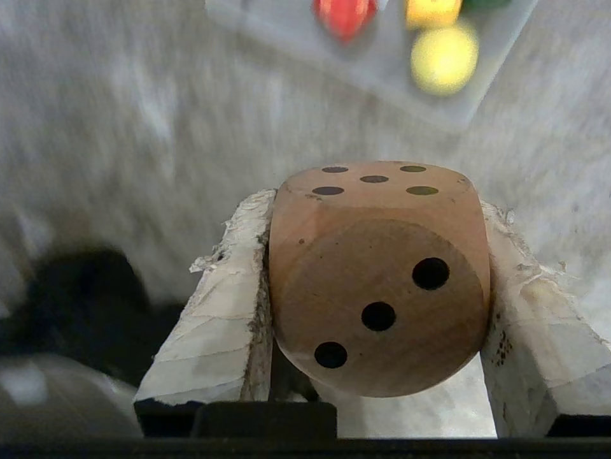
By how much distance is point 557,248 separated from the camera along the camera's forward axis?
1.652ft

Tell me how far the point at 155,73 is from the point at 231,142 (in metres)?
0.108

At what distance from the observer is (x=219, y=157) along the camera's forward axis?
0.494m

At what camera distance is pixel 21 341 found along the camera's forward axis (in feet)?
1.069

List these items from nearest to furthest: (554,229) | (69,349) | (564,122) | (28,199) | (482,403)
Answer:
(69,349) → (564,122) → (554,229) → (28,199) → (482,403)

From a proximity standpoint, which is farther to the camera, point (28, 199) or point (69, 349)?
point (28, 199)

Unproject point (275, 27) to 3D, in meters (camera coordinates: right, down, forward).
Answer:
(-0.031, -0.213, 0.435)

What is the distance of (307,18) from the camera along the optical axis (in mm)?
428

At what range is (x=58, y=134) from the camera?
1.645 feet

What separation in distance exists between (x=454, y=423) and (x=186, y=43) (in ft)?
2.150

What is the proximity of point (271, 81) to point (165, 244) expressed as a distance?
0.249 metres

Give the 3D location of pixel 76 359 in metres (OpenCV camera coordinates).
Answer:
(-0.167, 0.095, 0.311)

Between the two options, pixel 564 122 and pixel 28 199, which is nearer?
pixel 564 122

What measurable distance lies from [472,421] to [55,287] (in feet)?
2.001

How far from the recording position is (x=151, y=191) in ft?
1.702

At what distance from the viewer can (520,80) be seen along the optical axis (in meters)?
0.431

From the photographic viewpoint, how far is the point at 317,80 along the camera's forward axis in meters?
0.451

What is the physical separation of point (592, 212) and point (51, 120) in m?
0.661

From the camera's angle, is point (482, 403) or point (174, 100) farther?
point (482, 403)

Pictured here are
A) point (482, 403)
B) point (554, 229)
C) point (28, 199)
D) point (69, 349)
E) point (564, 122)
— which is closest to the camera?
point (69, 349)

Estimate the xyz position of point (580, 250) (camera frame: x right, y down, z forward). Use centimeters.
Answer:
(35.6, 2.7, 50.2)

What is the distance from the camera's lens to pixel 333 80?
449 millimetres

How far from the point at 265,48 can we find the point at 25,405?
38.7cm
